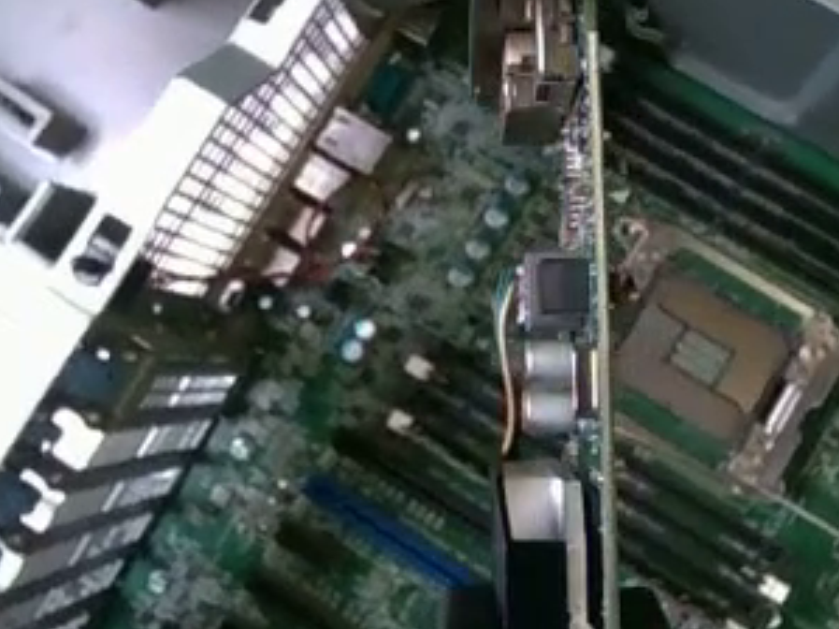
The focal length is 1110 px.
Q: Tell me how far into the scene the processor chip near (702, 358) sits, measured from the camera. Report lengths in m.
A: 0.410 m.
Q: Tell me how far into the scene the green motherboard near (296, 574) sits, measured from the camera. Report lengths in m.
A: 0.414 m.
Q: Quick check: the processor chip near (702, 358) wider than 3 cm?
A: Yes.
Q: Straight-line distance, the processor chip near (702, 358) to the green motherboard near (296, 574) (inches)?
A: 6.8 in.
